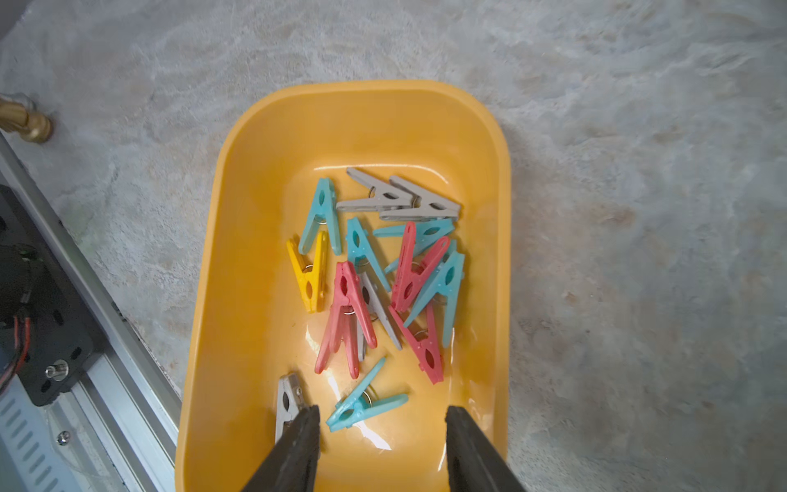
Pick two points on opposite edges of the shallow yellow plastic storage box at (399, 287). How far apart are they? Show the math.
Real size ≈ 16.4 cm
Edges: (199, 285), (509, 289)
Size in pixels = √((509 - 199)² + (289 - 285)²) = 310 px
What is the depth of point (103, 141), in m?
0.27
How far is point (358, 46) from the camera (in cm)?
23.8
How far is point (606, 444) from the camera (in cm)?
17.1
